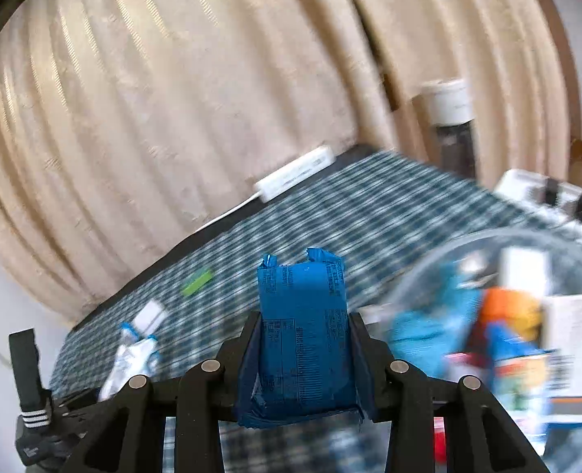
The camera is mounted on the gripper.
[request] I'm trying to figure out if the point at (250, 157) or the point at (314, 368) is closer to the camera. Which?
Options: the point at (314, 368) | the point at (250, 157)
[reply] the point at (314, 368)
[request] I'm trying to tell which is farther from the camera, the point at (428, 105) or the point at (254, 365).
Options: the point at (254, 365) | the point at (428, 105)
[reply] the point at (428, 105)
[request] How far from the camera would you say the point at (364, 89) is?
Options: 81 cm | 46 cm
[reply] 46 cm
[request] What distance separates the point at (188, 166) from the point at (254, 365)?
Options: 52 cm | 99 cm
[reply] 52 cm
[request] Find out if the point at (188, 166) is farther than 70 cm from the camera
Options: Yes | No
[reply] No
[request] Roughly how far is the point at (250, 157) from the point at (428, 105) in the actual scene?
Options: 68 cm | 43 cm | 107 cm | 27 cm
[reply] 43 cm
[request] The point at (304, 169) closer than 30 cm to the lens?
Options: No | Yes
[reply] No
